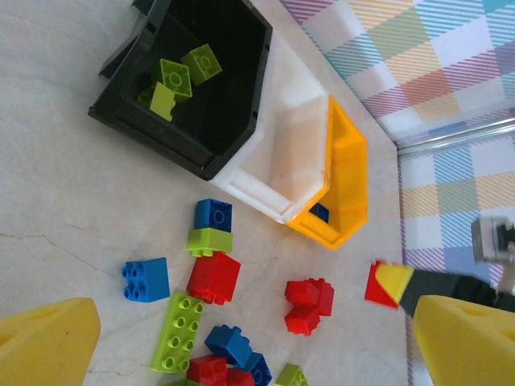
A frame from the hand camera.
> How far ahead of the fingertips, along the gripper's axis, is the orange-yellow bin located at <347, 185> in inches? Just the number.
14.6
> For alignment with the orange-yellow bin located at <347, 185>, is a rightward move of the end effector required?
yes
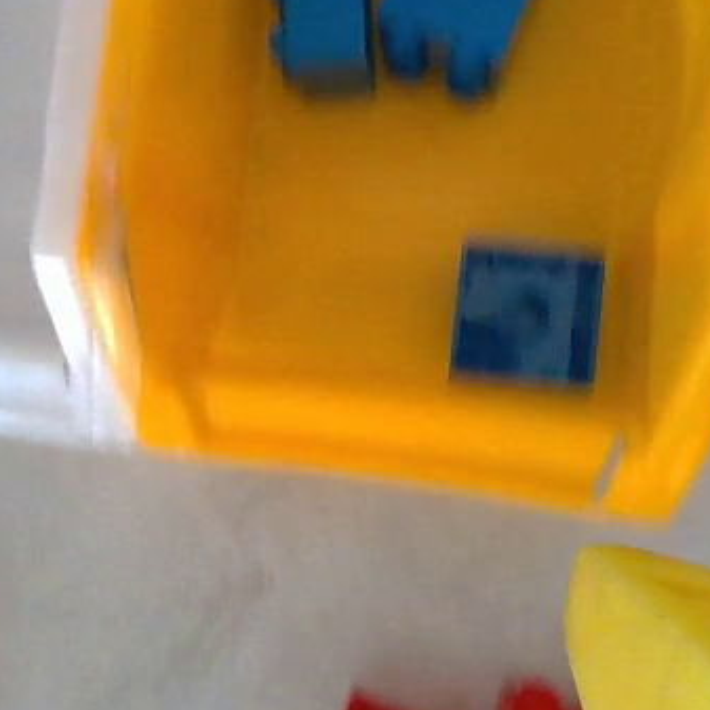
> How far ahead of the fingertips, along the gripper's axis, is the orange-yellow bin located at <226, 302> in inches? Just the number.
5.1
